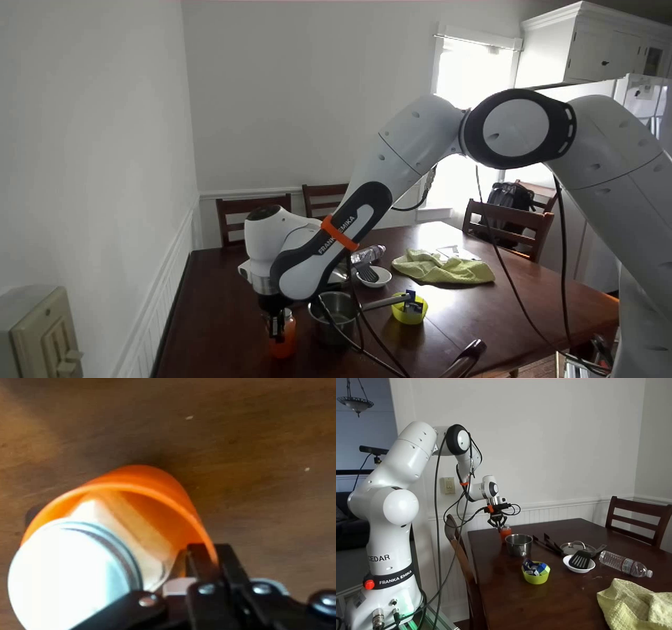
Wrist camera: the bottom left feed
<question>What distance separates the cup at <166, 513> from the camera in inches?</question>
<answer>Approximately 6.7 in.</answer>
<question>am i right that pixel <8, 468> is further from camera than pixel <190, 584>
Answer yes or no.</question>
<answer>yes</answer>
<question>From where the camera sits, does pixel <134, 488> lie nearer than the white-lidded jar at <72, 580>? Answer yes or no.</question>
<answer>no</answer>
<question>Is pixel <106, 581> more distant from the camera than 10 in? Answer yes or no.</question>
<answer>no</answer>
